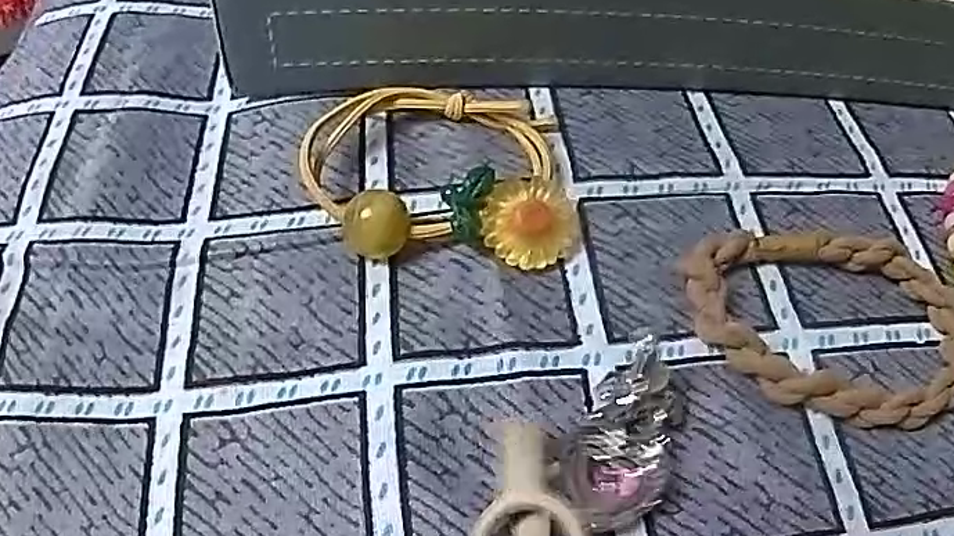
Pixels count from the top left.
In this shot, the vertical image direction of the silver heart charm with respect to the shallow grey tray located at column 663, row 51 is down.
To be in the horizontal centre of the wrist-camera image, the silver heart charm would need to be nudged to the left.
